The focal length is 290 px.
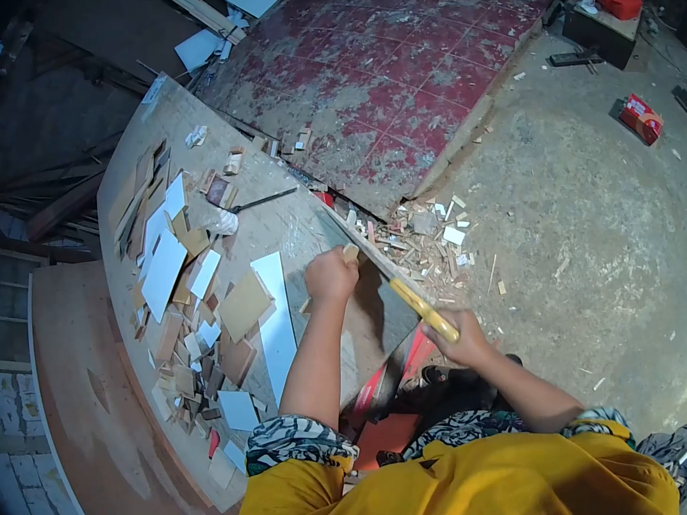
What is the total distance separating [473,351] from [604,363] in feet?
3.606

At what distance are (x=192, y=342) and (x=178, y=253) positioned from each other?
0.904 ft

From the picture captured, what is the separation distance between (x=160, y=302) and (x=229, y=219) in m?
0.345

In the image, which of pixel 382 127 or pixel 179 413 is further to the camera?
pixel 382 127

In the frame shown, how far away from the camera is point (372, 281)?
0.596 metres

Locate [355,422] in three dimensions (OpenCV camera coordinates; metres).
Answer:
(0.030, 0.611, 0.959)

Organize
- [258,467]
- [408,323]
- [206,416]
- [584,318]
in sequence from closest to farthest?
1. [258,467]
2. [408,323]
3. [206,416]
4. [584,318]

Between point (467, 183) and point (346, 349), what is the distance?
3.237 feet

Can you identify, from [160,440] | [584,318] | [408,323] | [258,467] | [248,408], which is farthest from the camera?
[160,440]

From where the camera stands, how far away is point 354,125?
1394 millimetres

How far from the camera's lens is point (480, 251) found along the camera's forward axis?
1.165m

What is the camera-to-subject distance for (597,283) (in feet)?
2.937

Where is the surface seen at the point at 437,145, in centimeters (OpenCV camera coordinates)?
(40.7, -50.0, 117.8)

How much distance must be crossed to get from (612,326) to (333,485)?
131.7 cm

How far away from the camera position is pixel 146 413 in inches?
45.66

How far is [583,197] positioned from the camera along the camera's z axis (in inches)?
37.61

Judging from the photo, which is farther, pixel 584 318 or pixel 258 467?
pixel 584 318

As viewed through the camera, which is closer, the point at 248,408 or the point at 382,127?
the point at 248,408

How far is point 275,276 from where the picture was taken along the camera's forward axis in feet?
2.302

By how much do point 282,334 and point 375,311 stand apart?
0.241 meters

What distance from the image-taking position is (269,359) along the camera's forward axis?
26.72 inches

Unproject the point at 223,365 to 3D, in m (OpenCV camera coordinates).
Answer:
(-0.346, 0.300, 0.736)

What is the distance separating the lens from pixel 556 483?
0.142 metres
